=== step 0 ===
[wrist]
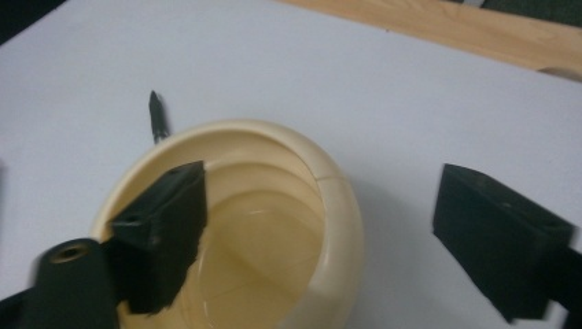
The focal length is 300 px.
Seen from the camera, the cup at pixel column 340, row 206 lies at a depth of 9.9 centimeters.
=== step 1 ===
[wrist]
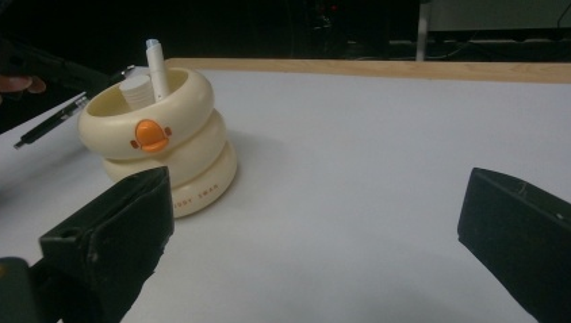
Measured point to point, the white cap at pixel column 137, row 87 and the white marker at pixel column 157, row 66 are 2.9 centimeters apart.
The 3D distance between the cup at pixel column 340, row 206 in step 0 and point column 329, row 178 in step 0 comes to 1.0 centimeters.
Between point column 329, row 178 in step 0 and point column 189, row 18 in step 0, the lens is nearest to point column 329, row 178 in step 0.
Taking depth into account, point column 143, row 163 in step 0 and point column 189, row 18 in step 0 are 28.0 centimeters apart.
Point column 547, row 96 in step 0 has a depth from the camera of 22.6 centimeters.
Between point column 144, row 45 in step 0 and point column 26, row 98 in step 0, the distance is 12.7 centimeters.
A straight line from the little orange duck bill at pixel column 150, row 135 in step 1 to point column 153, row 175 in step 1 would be 12.3 centimeters long.
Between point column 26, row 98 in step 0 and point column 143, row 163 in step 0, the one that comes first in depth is point column 143, row 163 in step 0.
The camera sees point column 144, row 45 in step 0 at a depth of 32.0 centimeters.
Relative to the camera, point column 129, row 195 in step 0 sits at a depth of 11.2 centimeters.
